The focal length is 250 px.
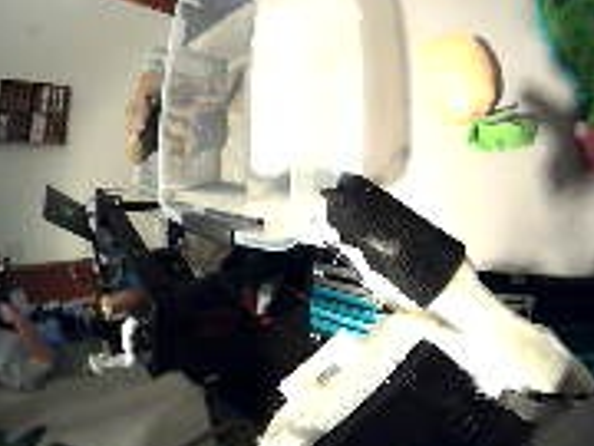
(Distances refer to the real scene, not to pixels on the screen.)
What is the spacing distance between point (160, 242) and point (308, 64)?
9.059 feet

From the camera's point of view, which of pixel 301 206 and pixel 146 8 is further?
pixel 146 8

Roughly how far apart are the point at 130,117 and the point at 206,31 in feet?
2.19

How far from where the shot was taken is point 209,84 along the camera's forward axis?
0.40m

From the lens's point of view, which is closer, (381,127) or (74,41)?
(381,127)

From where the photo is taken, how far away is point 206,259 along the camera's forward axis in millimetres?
1322

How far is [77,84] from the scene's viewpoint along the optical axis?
1.49m

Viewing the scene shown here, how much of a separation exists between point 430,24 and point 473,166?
20.4cm

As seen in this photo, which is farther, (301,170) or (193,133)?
(193,133)

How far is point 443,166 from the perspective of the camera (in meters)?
0.29

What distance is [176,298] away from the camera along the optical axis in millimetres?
759

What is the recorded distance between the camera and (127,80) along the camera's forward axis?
1.83m

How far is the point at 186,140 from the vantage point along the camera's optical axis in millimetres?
388

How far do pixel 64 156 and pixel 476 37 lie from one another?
8.912 feet

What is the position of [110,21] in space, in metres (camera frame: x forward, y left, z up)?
(1.479, 1.815, 1.863)

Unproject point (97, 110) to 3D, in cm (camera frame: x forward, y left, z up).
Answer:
(172.0, 186.4, 96.4)

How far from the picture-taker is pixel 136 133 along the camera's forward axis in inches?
30.85
